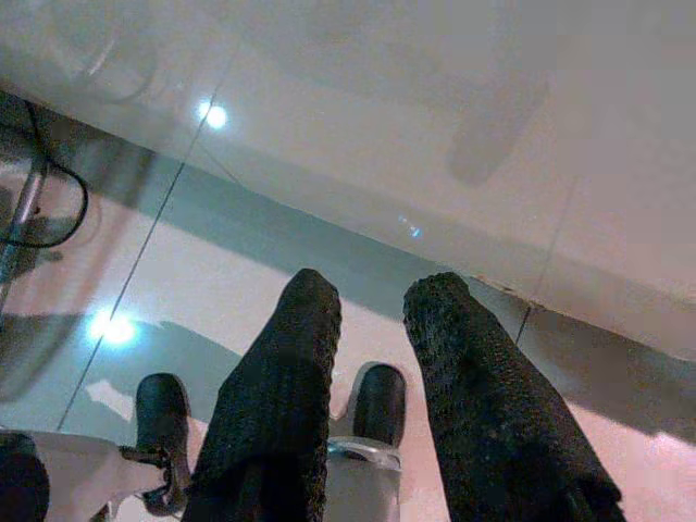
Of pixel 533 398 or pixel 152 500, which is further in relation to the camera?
pixel 152 500

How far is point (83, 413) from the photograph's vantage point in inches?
26.07

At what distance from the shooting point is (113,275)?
0.685 metres

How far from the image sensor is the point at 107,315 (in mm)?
678

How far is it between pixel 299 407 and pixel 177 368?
66.0 centimetres

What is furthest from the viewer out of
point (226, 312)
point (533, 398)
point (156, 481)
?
point (226, 312)

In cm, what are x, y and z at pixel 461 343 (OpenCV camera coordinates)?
(1.9, 1.5, 7.3)

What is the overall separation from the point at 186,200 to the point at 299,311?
660 millimetres

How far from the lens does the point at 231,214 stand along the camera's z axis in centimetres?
67.5

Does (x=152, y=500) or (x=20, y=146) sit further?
(x=20, y=146)

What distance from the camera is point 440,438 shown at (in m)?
0.079

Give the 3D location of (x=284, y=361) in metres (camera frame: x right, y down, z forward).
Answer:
(-0.010, 0.016, 0.068)

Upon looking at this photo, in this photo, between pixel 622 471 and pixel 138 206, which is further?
pixel 138 206

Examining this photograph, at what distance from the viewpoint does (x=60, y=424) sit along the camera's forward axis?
66.2cm

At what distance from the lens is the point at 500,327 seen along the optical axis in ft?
0.261

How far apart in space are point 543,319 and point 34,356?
0.774 metres

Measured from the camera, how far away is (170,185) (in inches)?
27.30

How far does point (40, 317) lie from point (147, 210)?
239mm

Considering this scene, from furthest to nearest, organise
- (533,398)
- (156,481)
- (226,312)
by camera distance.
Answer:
(226,312) → (156,481) → (533,398)

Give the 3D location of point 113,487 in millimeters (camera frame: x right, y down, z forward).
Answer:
(-234, 232, 434)

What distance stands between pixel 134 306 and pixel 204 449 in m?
0.691

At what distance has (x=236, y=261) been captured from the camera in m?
0.664

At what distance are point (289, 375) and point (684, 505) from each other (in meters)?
0.734
